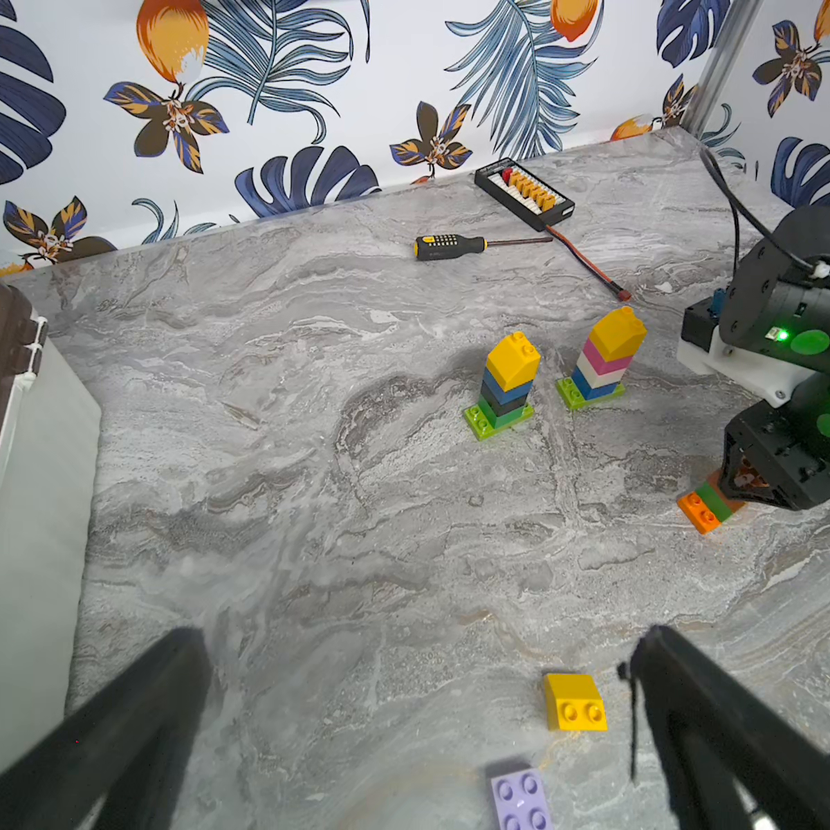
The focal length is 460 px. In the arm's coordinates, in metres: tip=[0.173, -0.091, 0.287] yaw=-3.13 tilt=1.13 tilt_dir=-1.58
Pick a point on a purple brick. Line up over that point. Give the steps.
Purple brick: at (519, 797)
Where the gripper would land: (407, 741)
Offset right in the image ≈ 0.071 m
Offset up in the image ≈ -0.029 m
Image right, in the arm's axes = (cos(yaw), sin(yaw)) = (cos(-3.13), sin(-3.13)) = (-1.000, -0.012)
Image up, in the arm's axes = (-sin(yaw), cos(yaw)) = (0.012, -1.000)
Move = offset right · image right + offset up · image up = 0.071 · (-1.000, -0.012) + (-0.029) · (0.012, -1.000) = (-0.071, 0.028) m
New position = tip + move = (0.173, -0.091) + (-0.071, 0.028) = (0.102, -0.063) m
Length of the move = √((-0.071)² + 0.028²) = 0.076 m
Lined up to begin with (within 0.02 m)? 0.076 ≥ 0.02, so no
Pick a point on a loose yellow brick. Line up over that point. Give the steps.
Loose yellow brick: at (574, 702)
Where the gripper would land: (407, 741)
Offset right in the image ≈ 0.111 m
Offset up in the image ≈ 0.018 m
Image right, in the arm's axes = (cos(yaw), sin(yaw)) = (cos(-3.13), sin(-3.13)) = (-1.000, -0.012)
Image up, in the arm's axes = (-sin(yaw), cos(yaw)) = (0.012, -1.000)
Move = offset right · image right + offset up · image up = 0.111 · (-1.000, -0.012) + 0.018 · (0.012, -1.000) = (-0.111, -0.019) m
New position = tip + move = (0.173, -0.091) + (-0.111, -0.019) = (0.062, -0.110) m
Length of the move = √((-0.111)² + (-0.019)²) = 0.113 m
Lined up to begin with (within 0.02 m)? 0.113 ≥ 0.02, so no
